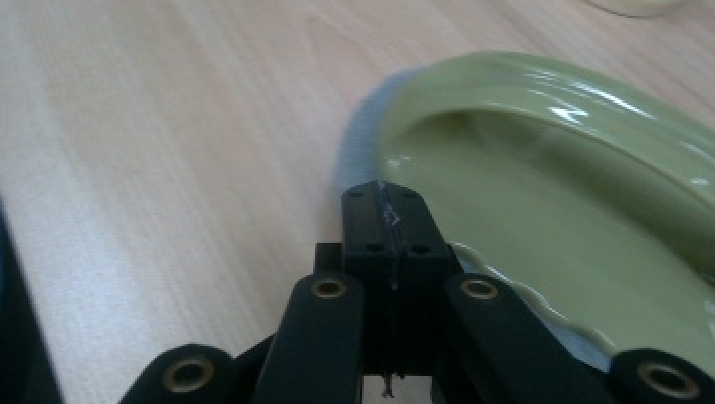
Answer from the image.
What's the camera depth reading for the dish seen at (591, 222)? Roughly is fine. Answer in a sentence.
The distance from the camera to the dish seen at (591, 222) comes out to 15 centimeters.
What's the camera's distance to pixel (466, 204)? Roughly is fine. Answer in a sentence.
From the lens, pixel (466, 204) is about 15 centimeters away.
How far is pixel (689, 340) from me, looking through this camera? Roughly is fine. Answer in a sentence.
The estimated depth of pixel (689, 340) from the camera is 12 centimeters.
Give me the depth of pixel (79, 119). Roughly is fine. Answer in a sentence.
The z-distance from the camera to pixel (79, 119) is 14 centimeters.
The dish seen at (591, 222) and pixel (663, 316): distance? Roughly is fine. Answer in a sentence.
The segment joining the dish seen at (591, 222) and pixel (663, 316) has a length of 4 centimeters.
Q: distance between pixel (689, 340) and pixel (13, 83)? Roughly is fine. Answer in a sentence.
Measured in 3D, the distance from pixel (689, 340) to pixel (13, 83) is 23 centimeters.
